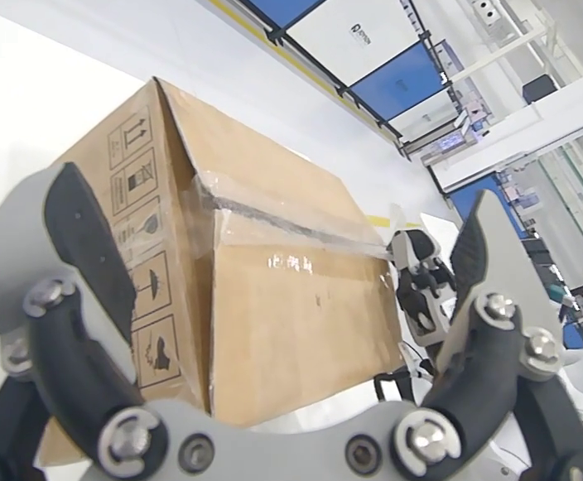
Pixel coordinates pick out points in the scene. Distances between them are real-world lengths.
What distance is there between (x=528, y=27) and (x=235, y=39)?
708.0 cm

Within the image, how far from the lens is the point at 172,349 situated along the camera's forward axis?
22.5 cm

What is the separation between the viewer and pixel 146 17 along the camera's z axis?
1.801m

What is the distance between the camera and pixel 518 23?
697.7 centimetres

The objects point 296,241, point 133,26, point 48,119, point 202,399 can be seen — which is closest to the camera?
point 202,399

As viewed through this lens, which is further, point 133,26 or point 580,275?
point 580,275

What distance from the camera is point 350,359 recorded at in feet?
1.151

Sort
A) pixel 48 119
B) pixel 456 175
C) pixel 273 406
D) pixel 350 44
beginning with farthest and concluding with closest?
1. pixel 456 175
2. pixel 350 44
3. pixel 48 119
4. pixel 273 406

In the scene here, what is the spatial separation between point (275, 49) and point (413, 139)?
4169 mm

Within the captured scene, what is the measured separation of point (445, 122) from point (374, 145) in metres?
2.472

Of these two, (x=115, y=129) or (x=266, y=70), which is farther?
(x=266, y=70)

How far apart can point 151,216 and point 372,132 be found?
5.196 metres

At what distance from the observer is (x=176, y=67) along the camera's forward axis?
1882 millimetres

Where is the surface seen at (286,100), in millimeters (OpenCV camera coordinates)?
(-30, -1110, 3030)

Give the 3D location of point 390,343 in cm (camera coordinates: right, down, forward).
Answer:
(10.2, 10.5, 43.3)

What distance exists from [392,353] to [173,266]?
28.4cm

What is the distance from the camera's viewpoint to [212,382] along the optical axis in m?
0.215

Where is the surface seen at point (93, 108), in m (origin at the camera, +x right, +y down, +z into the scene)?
(-0.229, -0.150, 0.430)

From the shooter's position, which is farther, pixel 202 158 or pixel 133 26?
pixel 133 26

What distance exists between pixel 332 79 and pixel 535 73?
17.704ft

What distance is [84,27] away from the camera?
1.420 m

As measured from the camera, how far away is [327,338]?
0.327 metres

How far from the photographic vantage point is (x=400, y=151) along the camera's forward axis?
20.915 feet
